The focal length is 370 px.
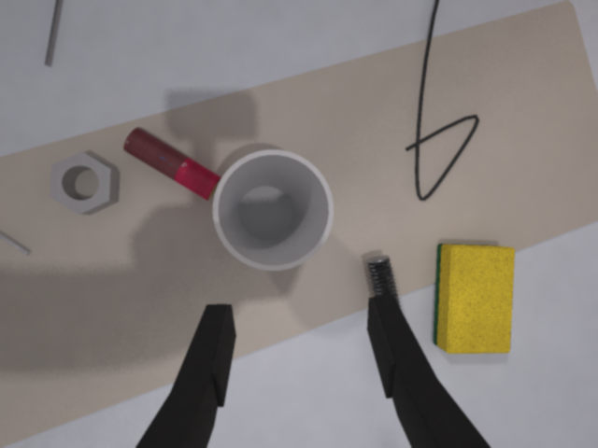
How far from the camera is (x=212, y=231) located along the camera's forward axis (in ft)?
0.954

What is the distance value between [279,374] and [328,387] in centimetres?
4.3

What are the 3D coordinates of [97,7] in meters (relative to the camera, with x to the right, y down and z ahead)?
(-0.153, -0.164, 0.278)

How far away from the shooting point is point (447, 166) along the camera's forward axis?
320mm

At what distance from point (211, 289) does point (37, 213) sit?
13.9cm

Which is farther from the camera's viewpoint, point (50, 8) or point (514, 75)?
point (514, 75)

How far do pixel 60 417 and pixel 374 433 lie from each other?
0.250 m

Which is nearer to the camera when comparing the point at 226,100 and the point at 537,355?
the point at 226,100

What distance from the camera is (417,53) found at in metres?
0.315

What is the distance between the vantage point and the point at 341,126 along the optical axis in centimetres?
30.6

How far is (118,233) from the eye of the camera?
28.0 centimetres

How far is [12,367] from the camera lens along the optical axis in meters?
0.271

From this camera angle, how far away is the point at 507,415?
335 millimetres

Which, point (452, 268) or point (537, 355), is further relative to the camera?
point (537, 355)

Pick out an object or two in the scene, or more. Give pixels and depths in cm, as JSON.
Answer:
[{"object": "nut", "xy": [68, 179], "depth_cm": 26.4}, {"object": "sponge", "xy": [474, 299], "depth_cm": 29.9}, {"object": "cup", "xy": [273, 210], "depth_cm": 29.4}, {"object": "battery", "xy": [171, 162], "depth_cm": 26.5}]

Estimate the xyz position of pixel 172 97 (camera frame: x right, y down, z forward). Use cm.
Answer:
(-9.9, -9.9, 28.8)

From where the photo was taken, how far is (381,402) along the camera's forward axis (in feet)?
1.039

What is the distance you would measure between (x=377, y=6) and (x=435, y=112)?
0.336 feet
